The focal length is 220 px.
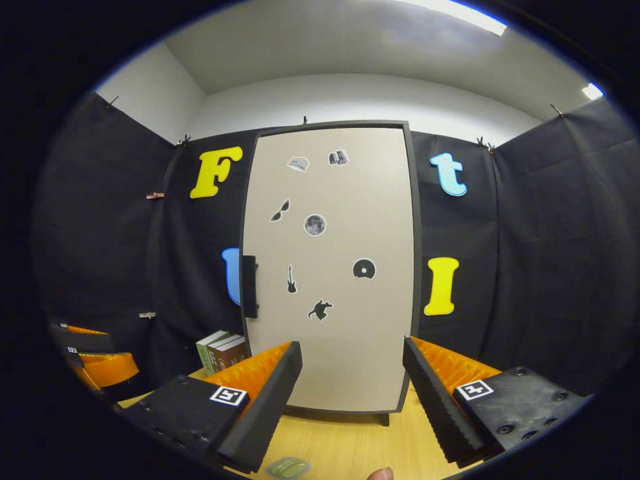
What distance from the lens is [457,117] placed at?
3.449 feet

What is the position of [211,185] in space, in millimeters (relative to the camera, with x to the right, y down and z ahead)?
(-565, -317, 964)

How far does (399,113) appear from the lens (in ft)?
3.577

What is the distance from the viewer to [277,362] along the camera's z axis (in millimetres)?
112

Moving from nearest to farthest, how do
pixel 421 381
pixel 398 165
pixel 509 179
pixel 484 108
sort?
pixel 421 381 → pixel 398 165 → pixel 509 179 → pixel 484 108

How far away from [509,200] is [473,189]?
8.33 inches

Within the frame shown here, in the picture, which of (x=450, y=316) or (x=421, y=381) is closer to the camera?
(x=421, y=381)

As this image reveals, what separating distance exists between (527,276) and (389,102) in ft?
4.665

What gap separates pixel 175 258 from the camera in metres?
0.914

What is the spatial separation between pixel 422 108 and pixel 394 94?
0.753 feet

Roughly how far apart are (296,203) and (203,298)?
31.60 inches

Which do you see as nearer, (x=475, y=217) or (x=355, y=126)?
(x=355, y=126)

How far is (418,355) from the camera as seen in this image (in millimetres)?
103

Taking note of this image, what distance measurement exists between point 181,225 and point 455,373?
1.184 m

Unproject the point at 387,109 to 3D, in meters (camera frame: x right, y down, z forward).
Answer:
(0.408, -0.976, 1.104)

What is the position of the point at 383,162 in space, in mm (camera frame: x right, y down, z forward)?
(130, -189, 413)

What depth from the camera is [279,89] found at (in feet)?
3.848

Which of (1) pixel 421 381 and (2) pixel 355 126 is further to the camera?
(2) pixel 355 126

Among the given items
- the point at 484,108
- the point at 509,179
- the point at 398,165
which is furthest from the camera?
the point at 484,108

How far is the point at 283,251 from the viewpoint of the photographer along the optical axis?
1.437 ft

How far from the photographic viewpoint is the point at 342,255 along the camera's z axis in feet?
1.337

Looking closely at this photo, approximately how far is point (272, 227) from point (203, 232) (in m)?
0.675

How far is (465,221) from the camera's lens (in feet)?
2.661
